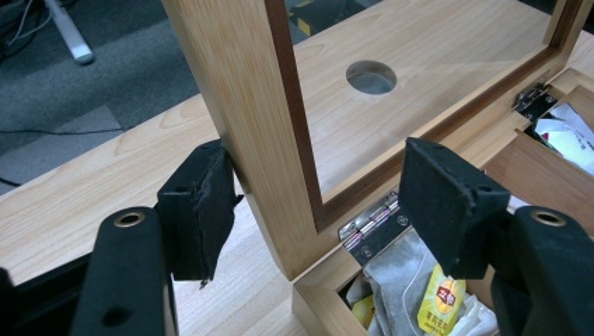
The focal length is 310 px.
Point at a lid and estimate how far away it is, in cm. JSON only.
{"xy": [301, 165], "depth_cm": 10.0}
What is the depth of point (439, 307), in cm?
14.0
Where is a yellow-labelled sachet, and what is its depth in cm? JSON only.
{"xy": [446, 290], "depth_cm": 14.2}
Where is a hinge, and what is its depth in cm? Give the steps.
Location: (380, 223)
Edge pixels: (365, 212), (388, 243)
Span in the image = sqrt((388 - 365)^2 + (243 - 212)^2) = 39 px
Physical span ≈ 1.8 cm
Distance from the camera = focal length * physical span / span in the image = 310 * 1.8 / 39 = 14.3 cm
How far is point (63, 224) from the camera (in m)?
0.212
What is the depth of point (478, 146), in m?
0.164
